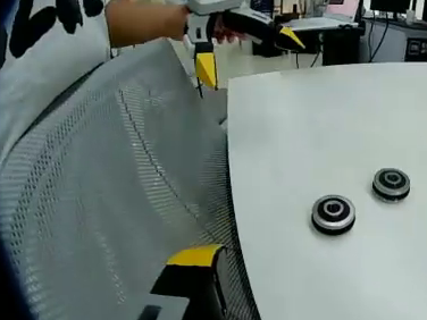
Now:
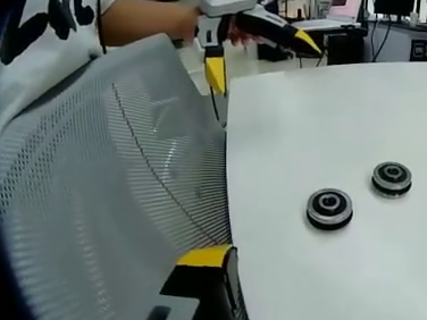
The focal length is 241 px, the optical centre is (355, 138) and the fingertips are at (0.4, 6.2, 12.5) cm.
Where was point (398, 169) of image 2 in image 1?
[397, 175]
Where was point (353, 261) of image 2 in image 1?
[358, 265]
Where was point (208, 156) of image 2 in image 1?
[211, 159]
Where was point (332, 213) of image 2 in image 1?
[336, 219]
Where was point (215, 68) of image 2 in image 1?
[205, 63]
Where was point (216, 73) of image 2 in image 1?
[207, 68]
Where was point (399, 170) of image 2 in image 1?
[398, 177]
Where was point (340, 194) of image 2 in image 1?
[343, 200]
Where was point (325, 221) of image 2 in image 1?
[329, 227]
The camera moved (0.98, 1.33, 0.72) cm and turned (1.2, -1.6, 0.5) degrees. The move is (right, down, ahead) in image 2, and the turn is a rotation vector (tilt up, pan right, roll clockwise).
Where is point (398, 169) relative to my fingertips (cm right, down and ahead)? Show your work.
In image 1: (397, 175)
Lens distortion: small
Corrected for the turn = (397, 175) rotated by (-1.2, 1.6, -0.5) degrees = (404, 180)
Shift in y = 180 - 169 = 11 px
Pixels from centre = 180 - 138 = 42 px
Depth = (focal length * move down - pixels from centre * move ahead) / shift = (241 * 1.33 - 42 * 0.72) / 11 = (320.53 - 30.24) / 11 = 290.29 / 11 = 26.4 cm
Right of the camera = (x - centre x) * depth / focal length = (398 - 355) * 26.4 / 241 = 4.7 cm
Down from the camera = (y - centre y) * depth / focal length = (169 - 138) * 26.4 / 241 = 3.4 cm
From the fingertips = (right, down, depth) - fingertips = (4.7, 3.4, 26.4) - (0.4, 6.2, 12.5) = (4.3, -2.8, 13.9) cm
Between the fingers? no
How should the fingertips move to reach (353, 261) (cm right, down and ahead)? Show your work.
In image 1: (358, 265)
Lens distortion: large, but it mostly cancels out here
Corrected for the turn = (358, 265) rotated by (-1.2, 1.6, -0.5) degrees = (366, 272)
Shift in x = 366 - 353 = 13 px
Pixels from centre = 366 - 355 = 11 px
Depth = (focal length * move right - pixels from centre * move ahead) / shift = (241 * 0.98 - 11 * 0.72) / 13 = (236.18 - 7.92) / 13 = 228.26 / 13 = 17.6 cm
Right of the camera ≈ -0.1 cm
Down from the camera ≈ 10.0 cm
From the fingertips = (right, down, depth) - fingertips = (-0.1, 10.0, 17.6) - (0.4, 6.2, 12.5) = (-0.5, 3.8, 5.1) cm
Between the fingers? no
